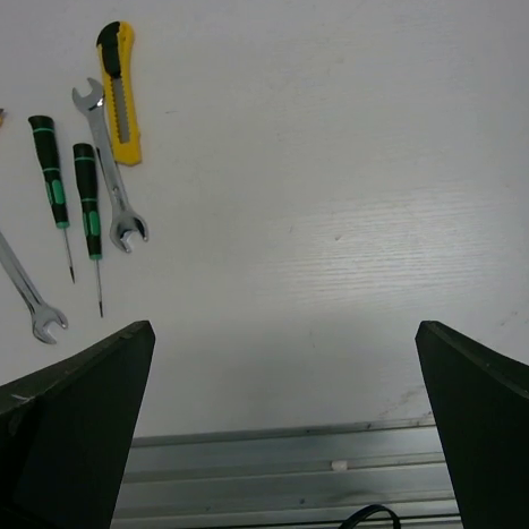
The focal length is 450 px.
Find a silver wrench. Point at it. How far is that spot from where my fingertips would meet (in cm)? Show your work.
Where the fingertips would meet: pixel (282, 330), depth ≈ 14.9 cm
Silver wrench: pixel (126, 220), depth ≈ 37.8 cm
Forward = object depth - fingertip depth = 37.8 - 14.9 = 22.9 cm
Right of the fingertips ≈ -13.6 cm
Down from the fingertips ≈ -5.7 cm
Distance = sqrt(forward^2 + right^2 + down^2) = sqrt(22.9^2 + (-13.6)^2 + (-5.7)^2) = 27.2 cm
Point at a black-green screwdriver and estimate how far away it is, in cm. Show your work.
Location: (85, 165)
Edges: (83, 143), (99, 308)
Size in the image = sqrt((99 - 83)^2 + (308 - 143)^2) = 166 px
True size ≈ 14.1 cm
Depth = focal length * true size / size in the image = 450 * 14.1 / 166 = 38.2 cm
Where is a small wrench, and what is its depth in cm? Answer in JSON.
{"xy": [45, 314], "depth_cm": 38.0}
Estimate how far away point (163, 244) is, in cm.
37.7
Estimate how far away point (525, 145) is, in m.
0.36
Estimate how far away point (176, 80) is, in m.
0.39
